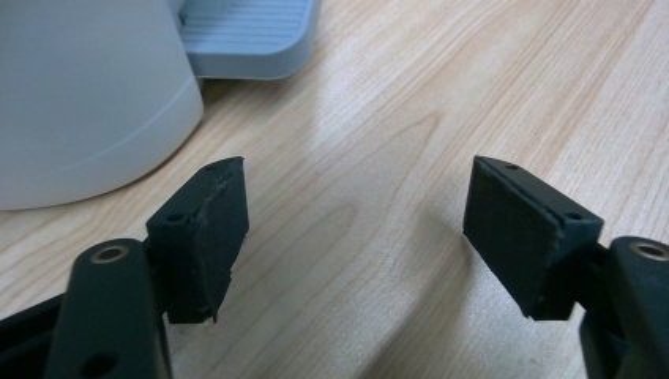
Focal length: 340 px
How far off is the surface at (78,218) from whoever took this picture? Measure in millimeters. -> 109 mm
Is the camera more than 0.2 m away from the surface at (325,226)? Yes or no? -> no
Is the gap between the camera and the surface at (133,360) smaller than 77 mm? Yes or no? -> yes
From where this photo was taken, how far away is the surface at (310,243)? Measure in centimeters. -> 10.7 cm
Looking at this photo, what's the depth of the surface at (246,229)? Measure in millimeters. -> 104 mm
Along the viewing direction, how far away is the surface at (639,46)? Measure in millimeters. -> 149 mm
